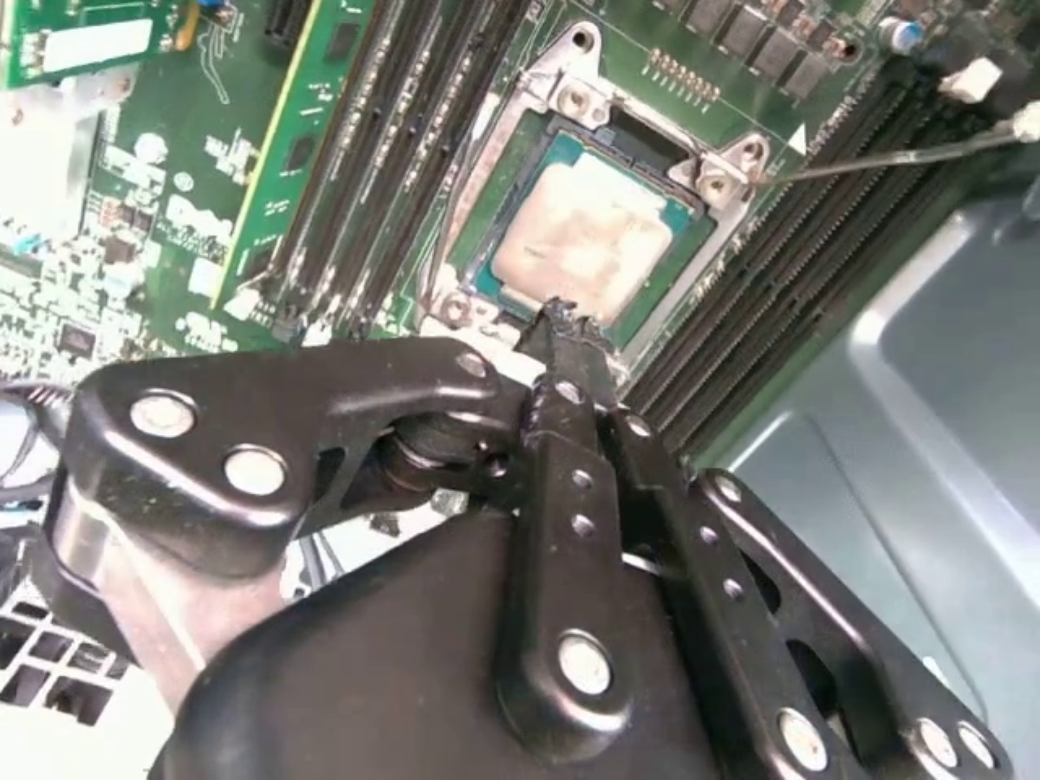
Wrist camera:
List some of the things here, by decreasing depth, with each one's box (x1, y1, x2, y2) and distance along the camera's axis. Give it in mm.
- black RAM slot: [665, 167, 925, 452]; 209 mm
- black RAM slot: [684, 166, 964, 457]; 203 mm
- black RAM slot: [344, 0, 530, 338]; 190 mm
- black RAM slot: [280, 2, 440, 310]; 186 mm
- black RAM slot: [629, 73, 910, 408]; 186 mm
- black RAM slot: [660, 125, 946, 440]; 185 mm
- black RAM slot: [306, 0, 450, 317]; 184 mm
- black RAM slot: [655, 110, 926, 414]; 182 mm
- green motherboard: [0, 0, 1040, 382]; 150 mm
- green RAM module: [214, 0, 379, 306]; 144 mm

